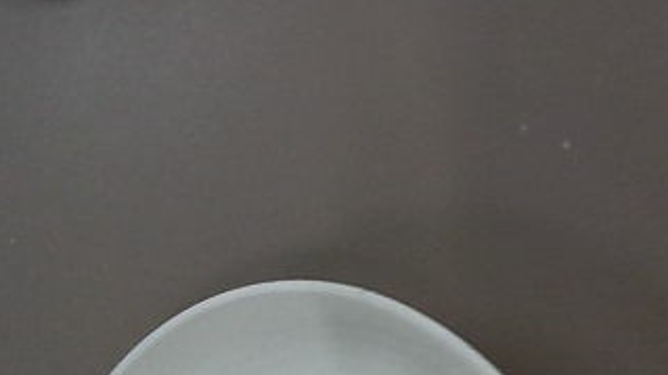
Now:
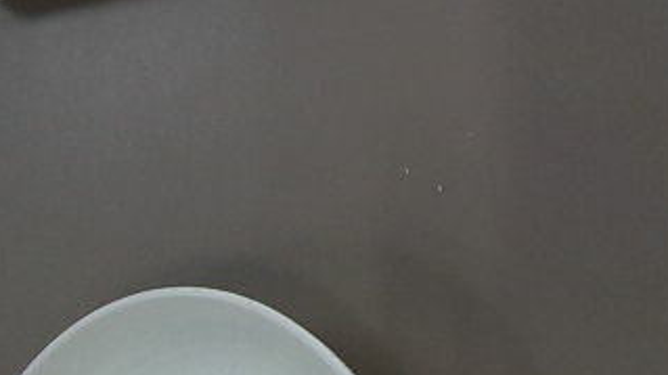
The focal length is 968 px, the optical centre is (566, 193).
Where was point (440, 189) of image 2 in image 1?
[567, 146]
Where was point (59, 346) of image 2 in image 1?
[134, 360]
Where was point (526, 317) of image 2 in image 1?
out of view
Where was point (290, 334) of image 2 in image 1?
[412, 326]
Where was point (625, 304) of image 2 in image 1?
out of view
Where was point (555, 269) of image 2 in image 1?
out of view
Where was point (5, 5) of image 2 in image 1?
out of view
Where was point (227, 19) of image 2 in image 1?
out of view
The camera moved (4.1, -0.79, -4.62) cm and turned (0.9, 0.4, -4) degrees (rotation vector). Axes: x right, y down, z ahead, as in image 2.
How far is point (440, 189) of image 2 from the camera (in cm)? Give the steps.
Same point in image 1: (567, 146)
Lens distortion: small
Without the rotation = (567, 146) rotated by (-0.9, -0.4, 4) degrees = (563, 161)
Parallax in x = 563 − 440 = 123 px
Pixels from centre = 563 − 566 = -3 px
Depth = (focal length × move right − pixels from centre × move ahead) ÷ parallax = (968 × 4.1 − (-3) × (-4.62)) ÷ 123 = (3968.8 − 13.86) ÷ 123 = 3954.94 ÷ 123 = 32.2 cm
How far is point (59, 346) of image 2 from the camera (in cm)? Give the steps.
Same point in image 1: (134, 360)
Lens distortion: small
Without the rotation = (134, 360) rotated by (-0.9, -0.4, 4) degrees = (114, 345)
Parallax in x = 114 − 59 = 55 px
Pixels from centre = 114 − 566 = -452 px
Depth = (focal length × move right − pixels from centre × move ahead) ÷ parallax = (968 × 4.1 − (-452) × (-4.62)) ÷ 55 = (3968.8 − 2088.24) ÷ 55 = 1880.56 ÷ 55 = 34.2 cm
